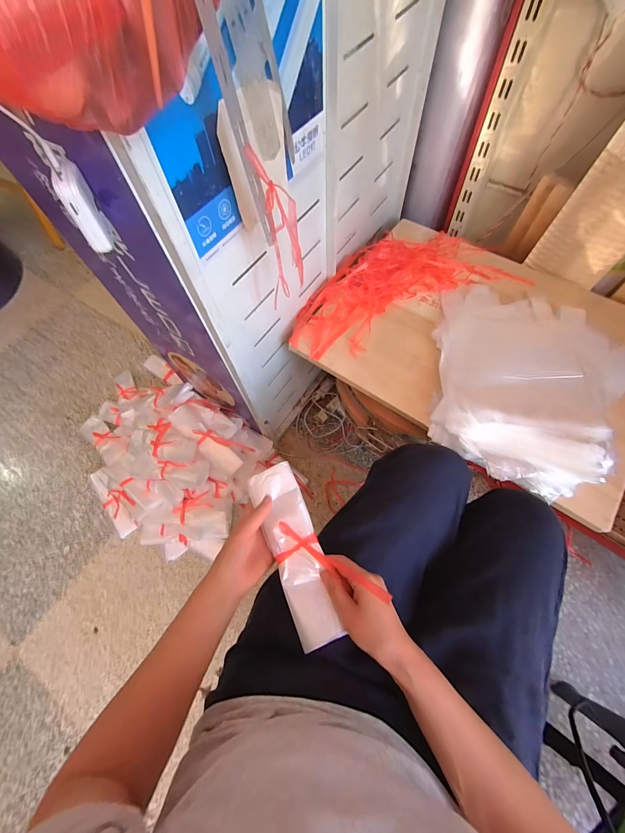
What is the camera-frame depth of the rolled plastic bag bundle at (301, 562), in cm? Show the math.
Edges: (267, 468), (328, 643)
Actual size parallel to the image plane ≈ 25.2 cm
Apparent size = √((328 - 267)² + (643 - 468)²) = 185 px
Focal length ≈ 320 px
Distance = focal length × actual size / apparent size = 320 × 25.2 / 185 = 43.6 cm
